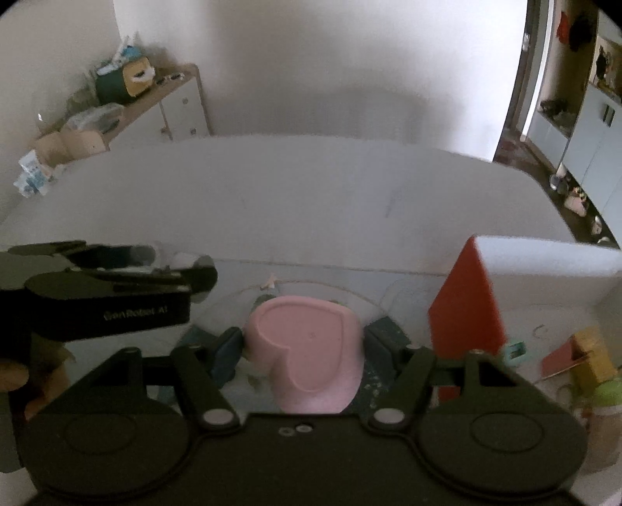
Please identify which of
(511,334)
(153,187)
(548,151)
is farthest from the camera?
(548,151)

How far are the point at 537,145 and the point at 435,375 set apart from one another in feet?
10.049

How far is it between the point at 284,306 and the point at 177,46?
1099 mm

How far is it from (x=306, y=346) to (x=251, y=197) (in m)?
0.271

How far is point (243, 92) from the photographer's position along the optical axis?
0.898 m

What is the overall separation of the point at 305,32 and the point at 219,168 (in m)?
0.697

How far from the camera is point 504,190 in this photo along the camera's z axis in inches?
14.43

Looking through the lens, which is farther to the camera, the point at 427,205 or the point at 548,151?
the point at 548,151

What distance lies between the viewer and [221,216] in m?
0.327

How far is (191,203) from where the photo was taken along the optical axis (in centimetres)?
34.4

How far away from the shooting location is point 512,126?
84.91 inches

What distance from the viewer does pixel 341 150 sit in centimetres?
41.4

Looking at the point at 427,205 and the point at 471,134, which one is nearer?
the point at 427,205

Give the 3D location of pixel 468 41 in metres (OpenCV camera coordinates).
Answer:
(0.531, -0.745, 0.650)

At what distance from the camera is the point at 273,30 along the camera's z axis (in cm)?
71.0

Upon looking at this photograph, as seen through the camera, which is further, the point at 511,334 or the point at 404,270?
the point at 404,270

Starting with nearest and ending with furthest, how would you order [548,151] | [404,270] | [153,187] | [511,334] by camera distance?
[511,334] → [404,270] → [153,187] → [548,151]

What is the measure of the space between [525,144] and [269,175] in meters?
2.940

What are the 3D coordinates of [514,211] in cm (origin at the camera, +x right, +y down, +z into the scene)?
(29.4, -7.3, 33.8)

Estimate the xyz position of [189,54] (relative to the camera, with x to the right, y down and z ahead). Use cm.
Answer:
(-43.8, -74.1, 76.5)

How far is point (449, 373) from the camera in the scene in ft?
0.255

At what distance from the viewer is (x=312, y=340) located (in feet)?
0.380

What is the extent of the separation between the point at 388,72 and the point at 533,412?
1.043 meters
